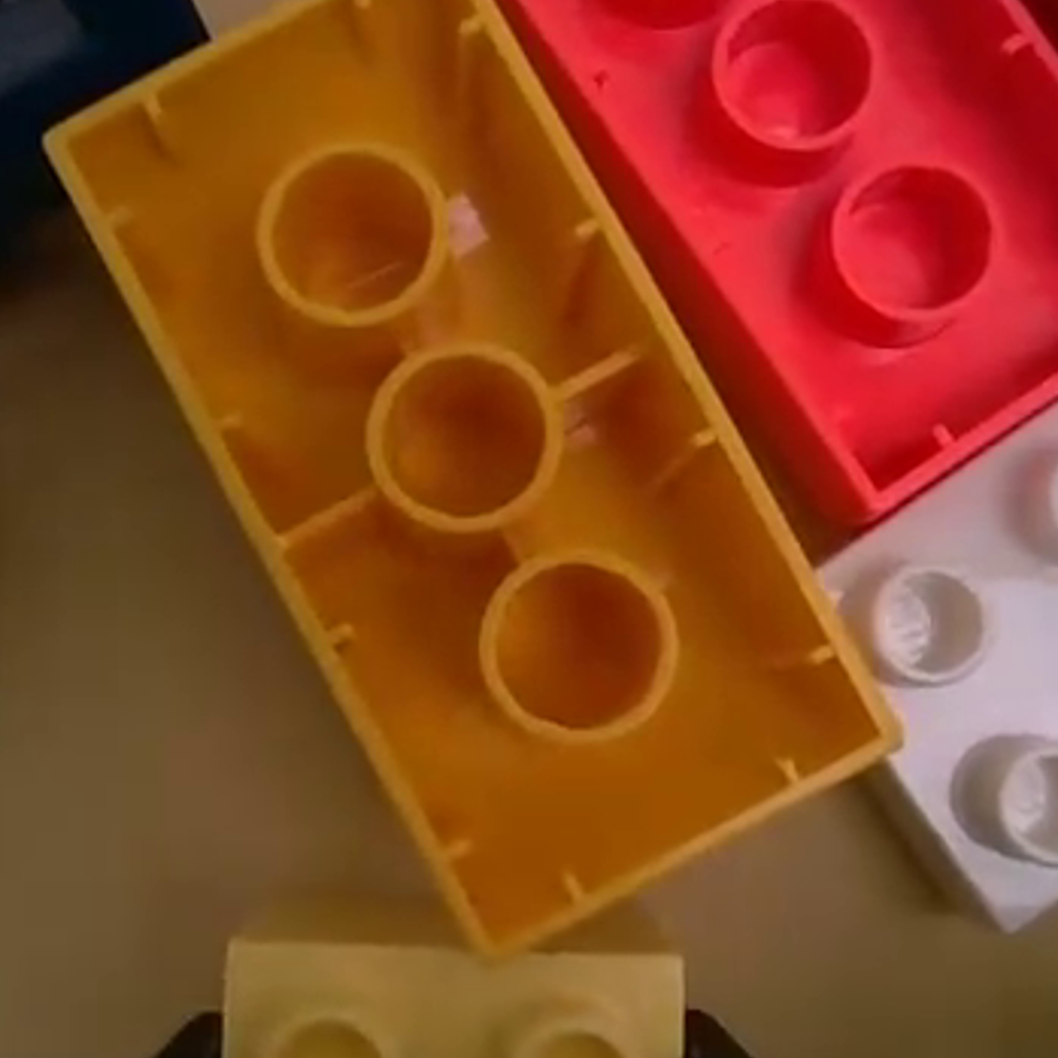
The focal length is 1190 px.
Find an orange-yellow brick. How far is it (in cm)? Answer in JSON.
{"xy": [483, 465], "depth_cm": 8.7}
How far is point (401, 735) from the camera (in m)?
0.08
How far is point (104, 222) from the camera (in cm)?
8.2
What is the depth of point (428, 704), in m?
0.08
